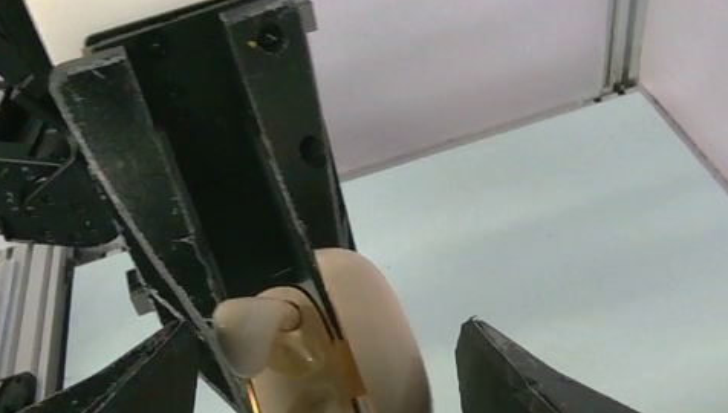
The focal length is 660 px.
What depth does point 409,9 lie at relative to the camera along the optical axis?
0.731 meters

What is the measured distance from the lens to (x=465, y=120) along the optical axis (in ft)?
2.794

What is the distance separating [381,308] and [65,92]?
10.1 cm

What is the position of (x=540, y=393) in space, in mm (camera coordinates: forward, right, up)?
(97, 26, -28)

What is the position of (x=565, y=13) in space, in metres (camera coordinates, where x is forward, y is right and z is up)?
(0.775, 0.227, 0.218)

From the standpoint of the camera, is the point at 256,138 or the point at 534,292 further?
the point at 534,292

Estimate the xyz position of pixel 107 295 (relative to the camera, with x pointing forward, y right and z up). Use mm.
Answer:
(744, -298, -104)

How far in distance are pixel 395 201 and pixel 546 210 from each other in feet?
0.539

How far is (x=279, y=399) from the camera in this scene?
149mm

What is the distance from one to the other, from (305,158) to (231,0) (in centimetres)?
4.9

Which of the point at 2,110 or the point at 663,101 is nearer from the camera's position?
the point at 2,110

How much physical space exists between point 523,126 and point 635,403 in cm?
36.8

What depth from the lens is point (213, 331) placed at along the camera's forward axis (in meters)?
0.168

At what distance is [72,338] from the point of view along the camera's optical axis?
709 mm

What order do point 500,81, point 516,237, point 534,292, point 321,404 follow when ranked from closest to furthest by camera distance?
point 321,404 → point 534,292 → point 516,237 → point 500,81

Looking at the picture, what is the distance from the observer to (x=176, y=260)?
175 mm

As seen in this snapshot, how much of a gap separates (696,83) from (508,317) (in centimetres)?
31.1

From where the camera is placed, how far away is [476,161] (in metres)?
0.769

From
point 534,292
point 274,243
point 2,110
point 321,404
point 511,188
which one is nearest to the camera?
point 321,404

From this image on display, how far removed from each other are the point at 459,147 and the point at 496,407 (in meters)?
0.693

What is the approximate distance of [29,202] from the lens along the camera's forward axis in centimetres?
29.1

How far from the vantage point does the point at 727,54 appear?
63.1 cm

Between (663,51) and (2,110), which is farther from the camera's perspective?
(663,51)
